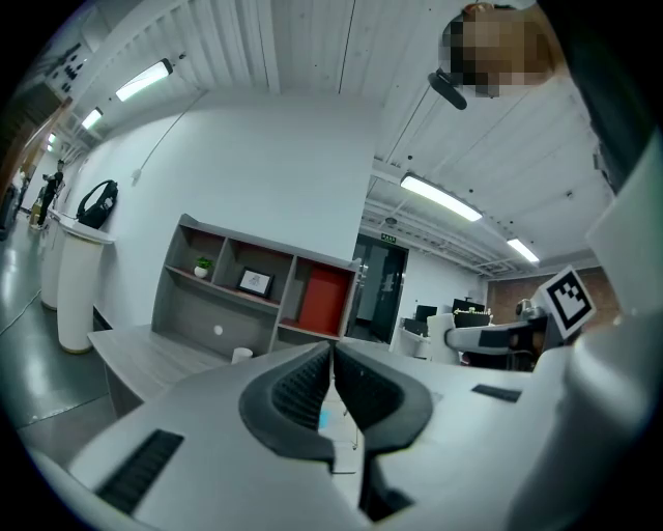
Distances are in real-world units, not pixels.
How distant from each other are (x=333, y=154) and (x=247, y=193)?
58.5 cm

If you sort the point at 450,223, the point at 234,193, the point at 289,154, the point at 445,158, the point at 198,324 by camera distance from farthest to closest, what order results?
1. the point at 450,223
2. the point at 445,158
3. the point at 289,154
4. the point at 234,193
5. the point at 198,324

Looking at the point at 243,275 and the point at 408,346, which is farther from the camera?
the point at 408,346

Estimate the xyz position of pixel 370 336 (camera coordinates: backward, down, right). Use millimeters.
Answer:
(-3615, 1782, 954)

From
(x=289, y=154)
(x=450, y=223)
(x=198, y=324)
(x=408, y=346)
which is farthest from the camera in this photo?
(x=408, y=346)

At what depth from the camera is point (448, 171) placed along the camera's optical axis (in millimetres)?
1553

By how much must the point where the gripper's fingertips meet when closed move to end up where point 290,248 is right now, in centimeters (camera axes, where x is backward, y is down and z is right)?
(-59.9, -13.0, -20.0)

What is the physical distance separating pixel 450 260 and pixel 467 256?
0.498 m

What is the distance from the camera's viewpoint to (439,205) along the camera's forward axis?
2.170m

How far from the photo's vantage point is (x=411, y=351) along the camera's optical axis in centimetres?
323.9

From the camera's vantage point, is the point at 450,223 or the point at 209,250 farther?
the point at 450,223

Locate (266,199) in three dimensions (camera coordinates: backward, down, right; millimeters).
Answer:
(-781, -357, -356)

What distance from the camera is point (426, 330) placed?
96.78 inches

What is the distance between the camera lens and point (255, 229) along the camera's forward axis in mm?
749

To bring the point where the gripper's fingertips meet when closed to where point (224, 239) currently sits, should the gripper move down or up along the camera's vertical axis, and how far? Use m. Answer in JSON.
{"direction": "up", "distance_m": 0.175}

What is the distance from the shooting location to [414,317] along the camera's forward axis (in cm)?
334.1

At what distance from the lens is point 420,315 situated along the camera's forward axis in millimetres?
2916

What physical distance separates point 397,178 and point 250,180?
1.721 metres

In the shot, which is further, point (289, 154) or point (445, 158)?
point (445, 158)

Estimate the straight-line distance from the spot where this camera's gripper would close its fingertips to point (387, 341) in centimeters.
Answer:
385.1

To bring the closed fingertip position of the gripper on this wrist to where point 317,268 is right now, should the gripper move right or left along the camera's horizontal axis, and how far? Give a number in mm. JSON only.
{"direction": "left", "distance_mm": 73}

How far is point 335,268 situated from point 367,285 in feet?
10.866

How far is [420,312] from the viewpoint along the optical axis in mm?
2937

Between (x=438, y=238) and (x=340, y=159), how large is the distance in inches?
129.65

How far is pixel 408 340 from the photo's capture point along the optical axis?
3.281 m

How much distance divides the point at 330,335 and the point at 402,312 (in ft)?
11.011

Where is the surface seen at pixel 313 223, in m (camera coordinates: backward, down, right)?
(-0.788, -0.214, -0.096)
